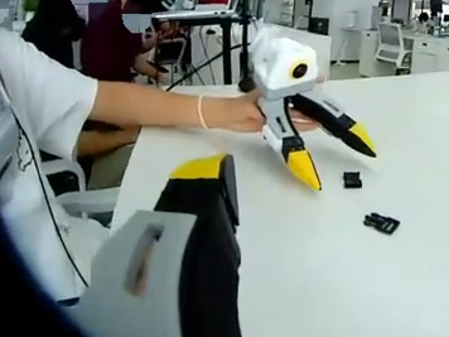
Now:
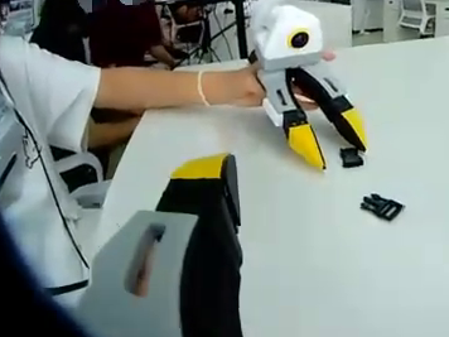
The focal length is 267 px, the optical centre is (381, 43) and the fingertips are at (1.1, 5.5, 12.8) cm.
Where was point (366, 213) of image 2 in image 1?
[366, 229]
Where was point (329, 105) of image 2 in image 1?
[334, 123]
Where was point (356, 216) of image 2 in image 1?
[354, 232]
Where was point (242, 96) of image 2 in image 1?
[241, 121]
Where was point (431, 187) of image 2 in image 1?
[427, 206]
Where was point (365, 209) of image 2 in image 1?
[366, 225]
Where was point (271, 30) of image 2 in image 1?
[273, 63]
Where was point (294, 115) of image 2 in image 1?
[293, 141]
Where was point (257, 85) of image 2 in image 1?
[258, 112]
